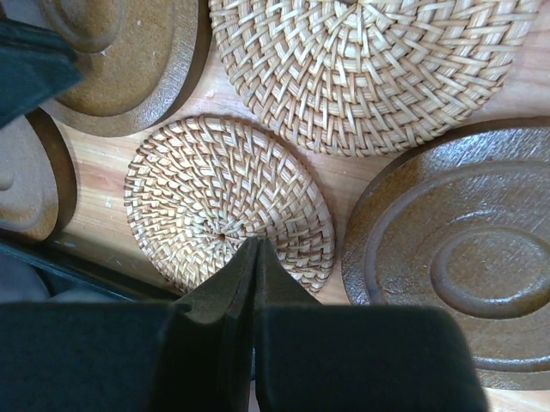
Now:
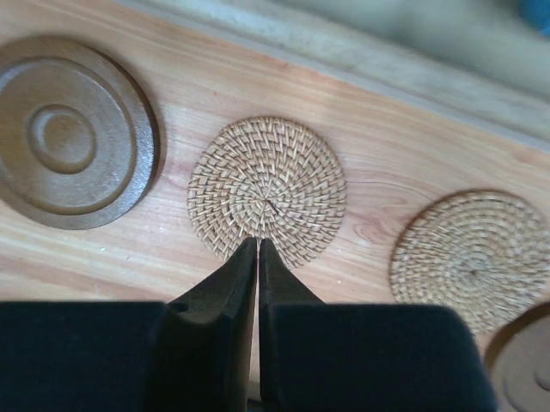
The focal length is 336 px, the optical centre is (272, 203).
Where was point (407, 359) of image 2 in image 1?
on the gripper
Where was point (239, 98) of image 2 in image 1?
out of view
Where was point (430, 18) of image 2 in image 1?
out of view
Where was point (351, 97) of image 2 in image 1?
out of view
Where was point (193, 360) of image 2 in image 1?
on the gripper
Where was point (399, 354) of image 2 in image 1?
on the gripper
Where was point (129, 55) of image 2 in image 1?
out of view
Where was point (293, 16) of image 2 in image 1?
out of view
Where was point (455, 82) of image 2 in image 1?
out of view
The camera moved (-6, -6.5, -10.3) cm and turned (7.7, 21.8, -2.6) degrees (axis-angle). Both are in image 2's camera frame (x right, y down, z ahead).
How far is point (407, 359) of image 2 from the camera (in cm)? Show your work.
Same point in image 1: it moves with the camera, so can't triangulate
Depth by eye ≈ 3.0 cm
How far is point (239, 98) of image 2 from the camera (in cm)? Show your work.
Same point in image 1: out of view, so can't triangulate
Depth by eye ≈ 19.3 cm
